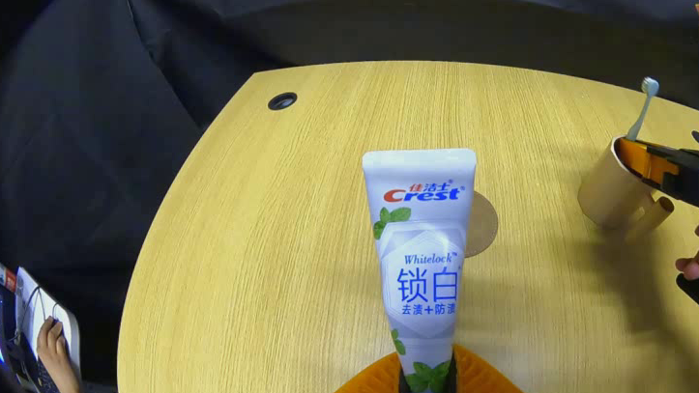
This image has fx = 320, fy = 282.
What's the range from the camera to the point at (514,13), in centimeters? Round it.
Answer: 40 centimeters
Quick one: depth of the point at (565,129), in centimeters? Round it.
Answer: 38 centimeters
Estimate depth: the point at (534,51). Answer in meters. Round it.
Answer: 0.46 meters
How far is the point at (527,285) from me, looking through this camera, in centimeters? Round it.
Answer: 26 centimeters
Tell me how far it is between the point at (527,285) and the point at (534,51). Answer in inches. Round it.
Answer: 20 inches
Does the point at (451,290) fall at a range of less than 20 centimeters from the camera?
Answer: yep
